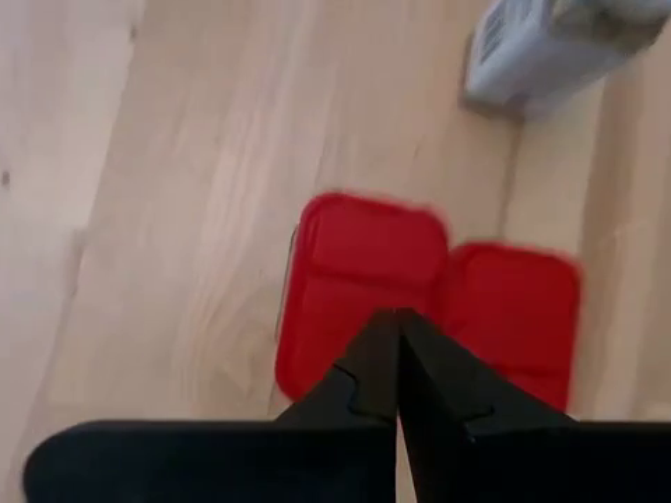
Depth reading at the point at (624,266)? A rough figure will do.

~0.24 m

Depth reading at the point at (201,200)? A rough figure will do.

~0.21 m

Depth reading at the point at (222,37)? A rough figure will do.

~0.22 m

